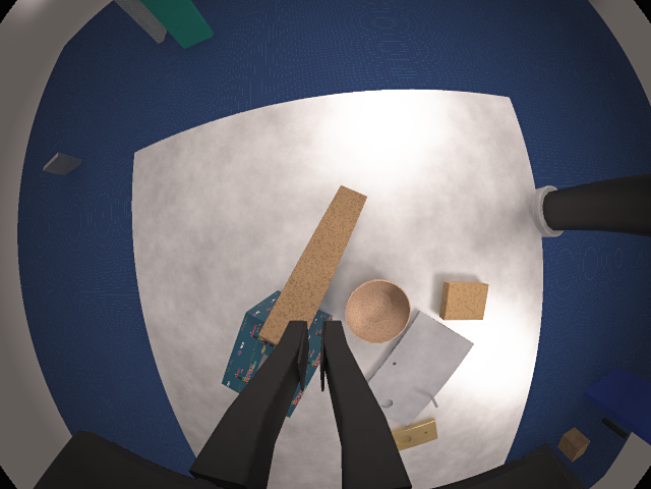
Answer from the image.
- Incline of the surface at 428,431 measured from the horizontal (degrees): 1 deg
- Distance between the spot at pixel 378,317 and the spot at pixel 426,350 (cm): 9.5 centimetres
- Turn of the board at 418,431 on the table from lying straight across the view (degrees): 18 deg
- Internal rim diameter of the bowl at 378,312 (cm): 8.5 centimetres
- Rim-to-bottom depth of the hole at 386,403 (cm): 0.6 centimetres
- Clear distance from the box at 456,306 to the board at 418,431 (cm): 19.9 centimetres
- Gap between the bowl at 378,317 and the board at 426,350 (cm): 2.1 centimetres
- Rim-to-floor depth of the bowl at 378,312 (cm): 3.1 centimetres
